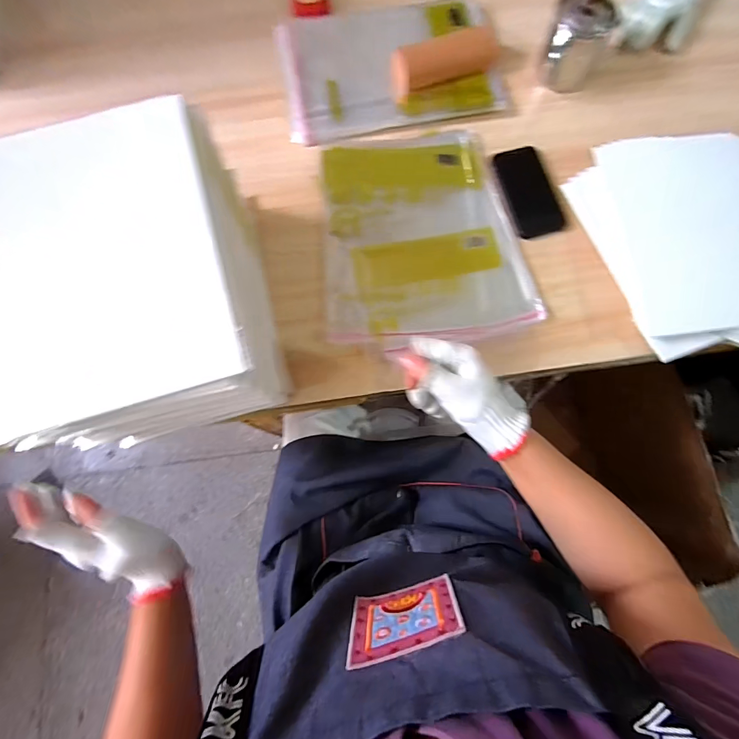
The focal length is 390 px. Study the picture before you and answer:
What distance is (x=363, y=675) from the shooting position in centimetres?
23.7

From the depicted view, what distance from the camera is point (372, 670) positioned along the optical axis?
23.8cm

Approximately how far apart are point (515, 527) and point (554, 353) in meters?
0.249

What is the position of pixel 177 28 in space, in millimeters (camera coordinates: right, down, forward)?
(-372, -667, 836)

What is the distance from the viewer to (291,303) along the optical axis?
566mm

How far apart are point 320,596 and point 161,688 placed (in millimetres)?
209

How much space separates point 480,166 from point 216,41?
2.148ft

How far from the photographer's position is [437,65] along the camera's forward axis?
611mm

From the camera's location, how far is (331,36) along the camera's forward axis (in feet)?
2.325

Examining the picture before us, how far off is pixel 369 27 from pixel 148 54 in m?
0.455

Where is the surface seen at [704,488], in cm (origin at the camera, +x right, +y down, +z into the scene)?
(72.9, 26.0, 79.9)

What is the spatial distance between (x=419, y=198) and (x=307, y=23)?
1.222 ft

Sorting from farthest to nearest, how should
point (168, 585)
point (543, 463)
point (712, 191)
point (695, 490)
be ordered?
point (695, 490), point (712, 191), point (168, 585), point (543, 463)

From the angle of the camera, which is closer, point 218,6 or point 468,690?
point 468,690

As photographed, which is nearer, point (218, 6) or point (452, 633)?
point (452, 633)

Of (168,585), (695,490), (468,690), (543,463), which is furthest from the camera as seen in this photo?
(695,490)

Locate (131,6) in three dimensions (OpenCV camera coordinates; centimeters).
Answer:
(-43.7, -66.9, 79.6)

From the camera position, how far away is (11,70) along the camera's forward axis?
0.727 meters

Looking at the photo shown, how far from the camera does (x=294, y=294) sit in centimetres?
56.9

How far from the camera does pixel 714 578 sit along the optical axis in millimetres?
775

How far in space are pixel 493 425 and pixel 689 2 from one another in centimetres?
79.5

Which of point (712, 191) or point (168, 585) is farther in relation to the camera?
point (712, 191)

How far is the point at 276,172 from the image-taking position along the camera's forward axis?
24.33 inches
